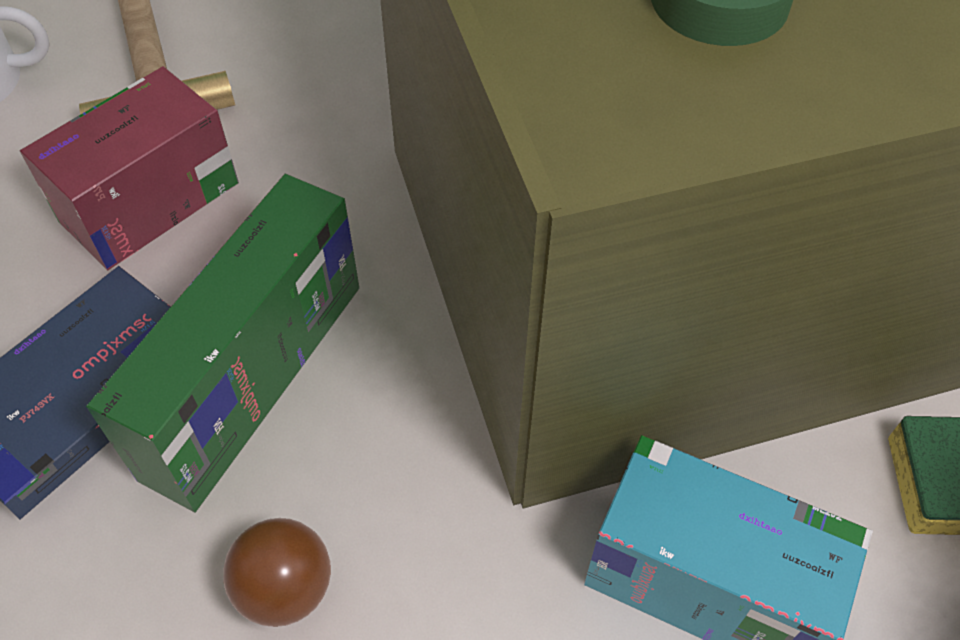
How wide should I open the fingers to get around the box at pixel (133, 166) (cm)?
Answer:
roughly 13.0 cm
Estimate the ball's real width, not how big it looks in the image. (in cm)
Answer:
Roughly 5.4 cm.
